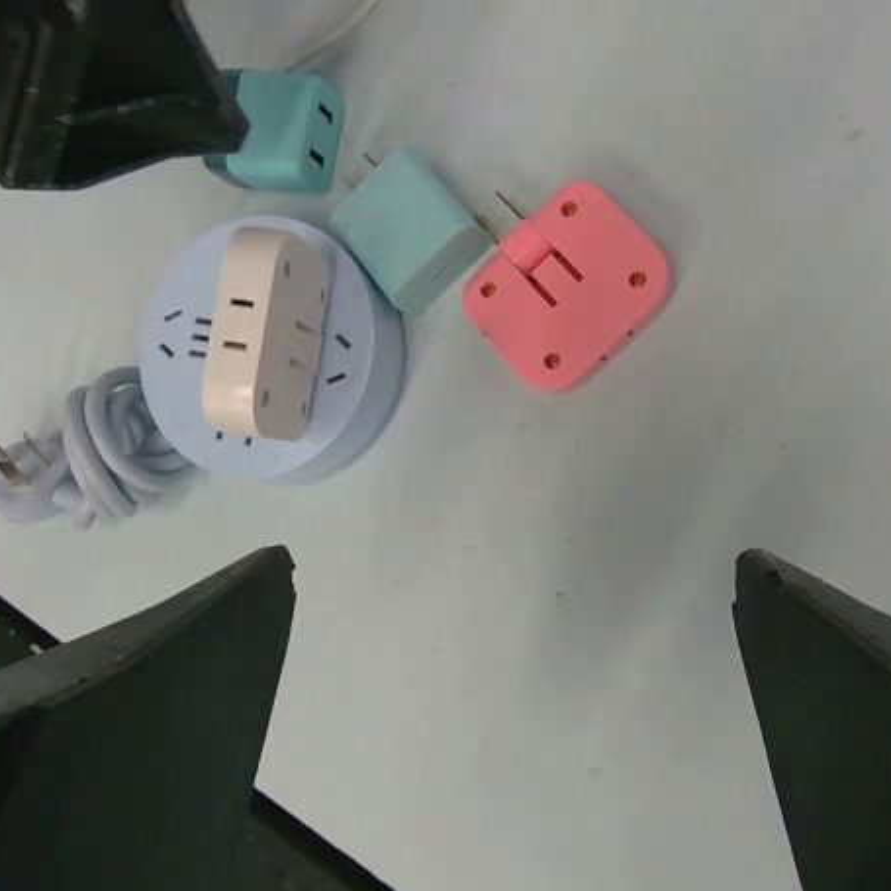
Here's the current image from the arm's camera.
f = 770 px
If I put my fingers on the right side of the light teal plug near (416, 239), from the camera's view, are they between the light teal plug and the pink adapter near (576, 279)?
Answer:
yes
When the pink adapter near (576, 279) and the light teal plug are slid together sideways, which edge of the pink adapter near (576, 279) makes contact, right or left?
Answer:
left
